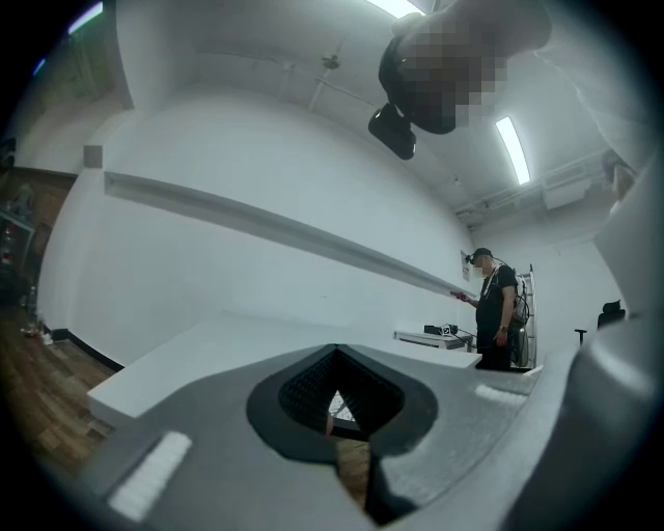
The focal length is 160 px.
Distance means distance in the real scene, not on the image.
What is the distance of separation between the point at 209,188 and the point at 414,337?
2010mm

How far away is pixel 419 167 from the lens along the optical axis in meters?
1.866

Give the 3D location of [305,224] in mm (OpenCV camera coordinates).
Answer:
(-198, -298, 1105)

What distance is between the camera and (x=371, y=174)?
1549mm

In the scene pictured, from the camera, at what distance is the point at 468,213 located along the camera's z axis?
233.3 cm

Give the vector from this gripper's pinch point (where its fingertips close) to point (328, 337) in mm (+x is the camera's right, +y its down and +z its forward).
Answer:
(-30, 295, 605)

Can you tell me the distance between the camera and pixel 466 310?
2.328 m

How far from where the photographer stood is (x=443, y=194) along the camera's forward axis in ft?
7.123

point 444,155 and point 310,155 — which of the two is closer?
point 310,155

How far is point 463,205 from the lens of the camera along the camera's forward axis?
225.2cm

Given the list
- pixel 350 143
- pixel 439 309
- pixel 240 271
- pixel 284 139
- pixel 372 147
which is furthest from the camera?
pixel 439 309

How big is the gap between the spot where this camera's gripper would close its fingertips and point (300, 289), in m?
1.049

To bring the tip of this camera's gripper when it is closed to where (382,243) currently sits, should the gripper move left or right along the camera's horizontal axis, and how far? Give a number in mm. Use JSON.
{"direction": "right", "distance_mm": 451}

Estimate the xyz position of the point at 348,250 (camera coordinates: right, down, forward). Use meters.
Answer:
(0.134, -0.133, 1.367)

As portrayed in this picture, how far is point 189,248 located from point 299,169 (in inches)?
40.12

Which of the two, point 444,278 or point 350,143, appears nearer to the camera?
point 350,143

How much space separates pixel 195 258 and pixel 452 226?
338.6 centimetres

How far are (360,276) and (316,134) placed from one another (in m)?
1.511

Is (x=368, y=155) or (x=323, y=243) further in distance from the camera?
(x=368, y=155)

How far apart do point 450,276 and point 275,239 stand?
230.3 centimetres

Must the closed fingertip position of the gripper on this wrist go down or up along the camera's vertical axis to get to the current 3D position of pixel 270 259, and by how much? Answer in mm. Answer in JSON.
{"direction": "up", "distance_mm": 94}

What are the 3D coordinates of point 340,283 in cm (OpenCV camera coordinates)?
(6.6, 15.0, 127.9)

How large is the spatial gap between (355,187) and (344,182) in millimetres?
116

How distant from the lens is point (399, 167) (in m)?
1.865

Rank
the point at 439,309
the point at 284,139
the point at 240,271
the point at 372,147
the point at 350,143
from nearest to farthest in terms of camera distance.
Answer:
the point at 240,271, the point at 284,139, the point at 350,143, the point at 372,147, the point at 439,309

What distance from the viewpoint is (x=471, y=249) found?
2.605m

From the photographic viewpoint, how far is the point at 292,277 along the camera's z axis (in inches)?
43.75
